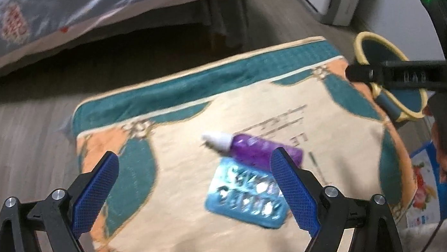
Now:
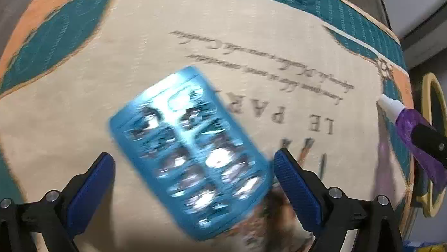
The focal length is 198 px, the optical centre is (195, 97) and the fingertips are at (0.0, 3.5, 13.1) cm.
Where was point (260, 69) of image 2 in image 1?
[253, 136]
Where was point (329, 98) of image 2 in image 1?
[295, 123]
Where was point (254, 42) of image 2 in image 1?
[242, 124]
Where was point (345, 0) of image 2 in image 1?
[272, 47]
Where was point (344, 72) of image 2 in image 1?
[295, 101]
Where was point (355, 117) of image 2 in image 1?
[316, 120]
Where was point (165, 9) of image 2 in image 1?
[186, 133]
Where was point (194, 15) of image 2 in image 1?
[204, 128]
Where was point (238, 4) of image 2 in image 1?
[221, 106]
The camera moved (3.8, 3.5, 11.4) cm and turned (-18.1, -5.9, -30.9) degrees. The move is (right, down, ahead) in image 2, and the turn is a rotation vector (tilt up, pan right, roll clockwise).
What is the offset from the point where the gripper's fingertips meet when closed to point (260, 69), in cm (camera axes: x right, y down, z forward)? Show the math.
Same point in image 1: (253, 136)
Lens distortion: too large to triangulate
Estimated depth ≈ 13.9 cm
Right of the camera ≈ 4.8 cm
Down from the camera ≈ -2.1 cm
From the fingertips = (right, down, depth) - fingertips = (4.8, -2.1, 13.9) - (0.0, 3.5, 13.1) = (4.8, -5.6, 0.8) cm
If I closed now, would that point be between the fingertips? no
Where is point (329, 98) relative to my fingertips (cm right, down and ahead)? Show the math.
Same point in image 1: (295, 123)
Lens distortion: too large to triangulate
Estimated depth ≈ 13.9 cm
Right of the camera ≈ 11.2 cm
Down from the camera ≈ 0.1 cm
From the fingertips = (right, down, depth) - fingertips = (11.2, 0.1, 13.9) - (0.0, 3.5, 13.1) = (11.2, -3.4, 0.8) cm
If I closed now, would that point be between the fingertips? no
